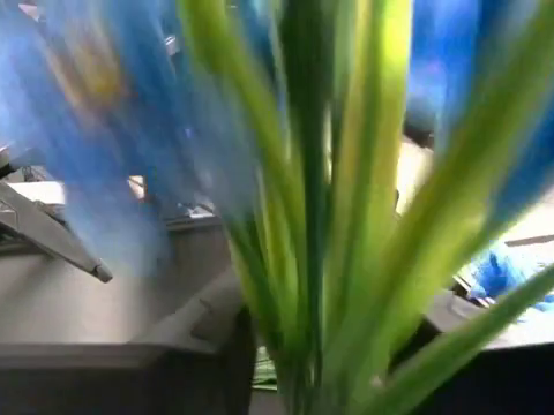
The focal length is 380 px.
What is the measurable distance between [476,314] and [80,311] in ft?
1.51

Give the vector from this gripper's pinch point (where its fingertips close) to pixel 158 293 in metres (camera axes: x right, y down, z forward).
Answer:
(-0.160, 0.089, 0.362)

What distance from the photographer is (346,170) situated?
7.1 cm

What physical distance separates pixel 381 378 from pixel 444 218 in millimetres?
34

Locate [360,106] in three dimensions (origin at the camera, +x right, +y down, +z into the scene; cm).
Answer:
(1.5, -1.8, 6.8)

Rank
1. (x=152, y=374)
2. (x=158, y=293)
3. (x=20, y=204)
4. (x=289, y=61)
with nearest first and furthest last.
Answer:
(x=152, y=374), (x=289, y=61), (x=20, y=204), (x=158, y=293)

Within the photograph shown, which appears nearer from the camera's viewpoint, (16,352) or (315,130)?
(16,352)

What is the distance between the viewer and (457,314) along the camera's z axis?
0.220 feet

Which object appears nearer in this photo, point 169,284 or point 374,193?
point 374,193

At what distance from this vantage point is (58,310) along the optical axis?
1.408 ft

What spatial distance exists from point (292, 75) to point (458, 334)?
5.3cm

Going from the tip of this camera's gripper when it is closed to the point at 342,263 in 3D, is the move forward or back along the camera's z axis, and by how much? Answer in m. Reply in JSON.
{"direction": "back", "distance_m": 0.036}

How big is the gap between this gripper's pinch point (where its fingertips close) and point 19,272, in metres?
0.50

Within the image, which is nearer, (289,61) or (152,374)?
(152,374)

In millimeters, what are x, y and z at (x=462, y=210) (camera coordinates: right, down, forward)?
(35, 1, 70)

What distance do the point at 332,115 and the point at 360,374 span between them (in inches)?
2.00

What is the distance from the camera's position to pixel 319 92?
2.71 inches

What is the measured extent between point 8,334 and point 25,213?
0.33 m

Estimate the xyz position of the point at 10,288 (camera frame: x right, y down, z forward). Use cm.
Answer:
(-31.5, 9.7, 44.9)

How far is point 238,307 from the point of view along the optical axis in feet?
0.24

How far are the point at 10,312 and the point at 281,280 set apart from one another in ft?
1.52

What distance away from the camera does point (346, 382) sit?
7.5 cm

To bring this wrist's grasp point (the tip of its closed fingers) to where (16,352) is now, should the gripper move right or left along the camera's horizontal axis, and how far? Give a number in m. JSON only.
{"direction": "left", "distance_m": 0.038}

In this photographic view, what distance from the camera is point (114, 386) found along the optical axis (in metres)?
0.04

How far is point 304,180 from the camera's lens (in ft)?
0.24

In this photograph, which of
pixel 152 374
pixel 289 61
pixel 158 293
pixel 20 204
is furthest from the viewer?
pixel 158 293

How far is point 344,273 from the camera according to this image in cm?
7.3
